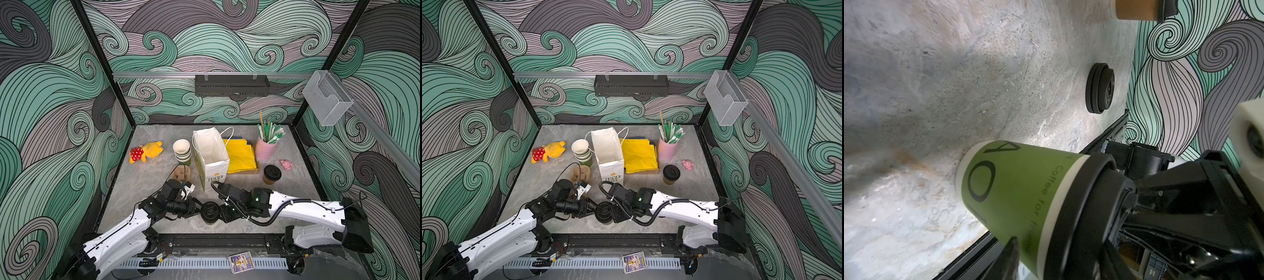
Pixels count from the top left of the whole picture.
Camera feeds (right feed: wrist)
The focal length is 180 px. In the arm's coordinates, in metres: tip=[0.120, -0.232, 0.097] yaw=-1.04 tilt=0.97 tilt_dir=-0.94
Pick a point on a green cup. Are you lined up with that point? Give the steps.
Green cup: pixel (1015, 189)
Going straight down, the gripper lands at: (994, 209)
Gap right in the image ≈ 0.004 m
Gap up in the image ≈ 0.019 m
Image right, in the arm's axes = (cos(yaw), sin(yaw)) = (cos(-1.04), sin(-1.04)) = (0.506, -0.862)
Image up, in the arm's axes = (-sin(yaw), cos(yaw)) = (0.862, 0.506)
Move = gap right · image right + gap up · image up = 0.004 · (0.506, -0.862) + 0.019 · (0.862, 0.506) = (0.018, 0.006) m
Goal = tip + move = (0.120, -0.232) + (0.018, 0.006) = (0.138, -0.226) m
Distance to move = √(0.018² + 0.006²) = 0.019 m
Lined up (within 0.02 m)? 0.019 < 0.02, so yes
